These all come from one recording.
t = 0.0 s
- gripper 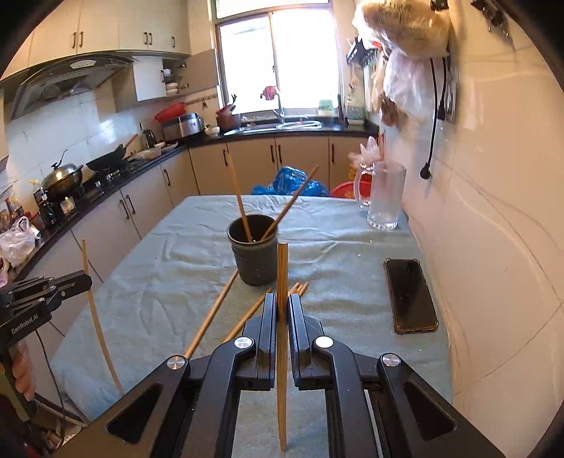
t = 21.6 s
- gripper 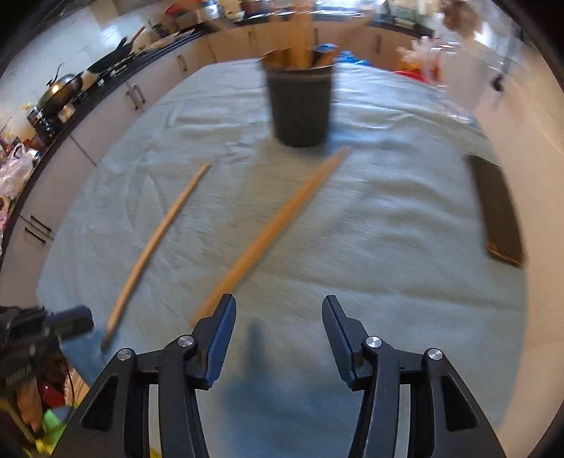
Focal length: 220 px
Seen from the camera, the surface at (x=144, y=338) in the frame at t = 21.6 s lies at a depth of 15.1 cm.
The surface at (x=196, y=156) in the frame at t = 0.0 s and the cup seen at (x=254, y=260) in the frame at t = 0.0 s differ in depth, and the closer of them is the cup seen at (x=254, y=260) in the frame at t = 0.0 s.
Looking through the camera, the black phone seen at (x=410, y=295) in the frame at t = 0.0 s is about 30.6 cm away.
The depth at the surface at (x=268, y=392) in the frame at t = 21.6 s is 12.7 cm.
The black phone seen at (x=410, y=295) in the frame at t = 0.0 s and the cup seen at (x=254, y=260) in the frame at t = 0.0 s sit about 26.9 cm from each other.
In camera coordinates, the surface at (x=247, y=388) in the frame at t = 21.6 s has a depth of 12.9 cm.
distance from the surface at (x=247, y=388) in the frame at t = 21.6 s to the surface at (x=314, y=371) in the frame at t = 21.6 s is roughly 5.0 cm
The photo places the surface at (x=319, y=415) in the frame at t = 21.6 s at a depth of 11.5 cm.
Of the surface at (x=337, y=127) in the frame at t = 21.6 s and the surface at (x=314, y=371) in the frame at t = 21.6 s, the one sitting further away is the surface at (x=337, y=127) in the frame at t = 21.6 s.
